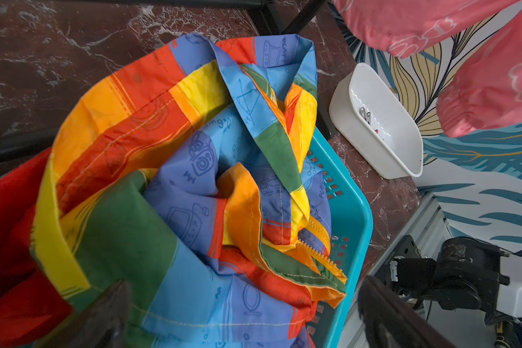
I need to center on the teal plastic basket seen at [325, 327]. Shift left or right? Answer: Measured against the claw, the teal plastic basket seen at [325, 327] lies right.
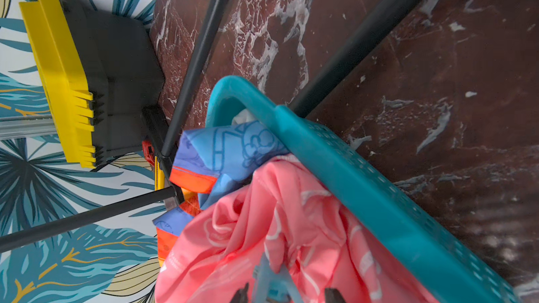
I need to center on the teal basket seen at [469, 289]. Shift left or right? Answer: Measured against the claw, the teal basket seen at [469, 289] lies right.
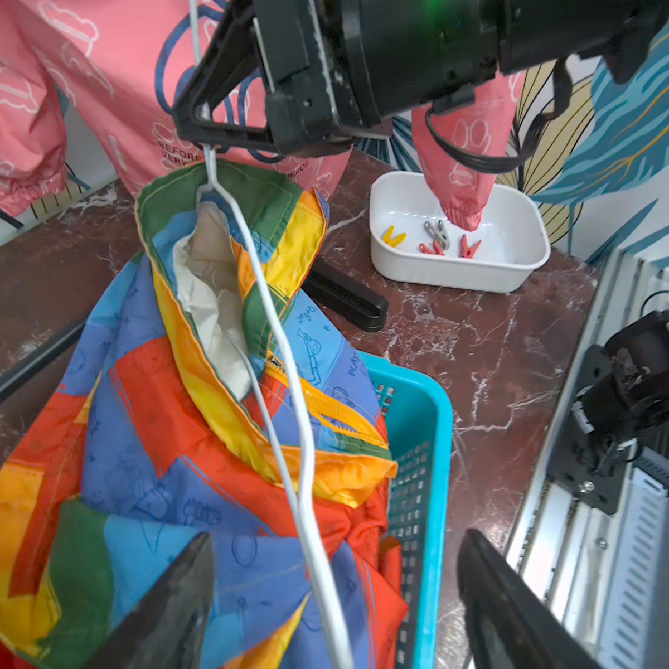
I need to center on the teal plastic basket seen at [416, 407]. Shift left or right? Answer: Measured against the claw, the teal plastic basket seen at [416, 407] lies right.
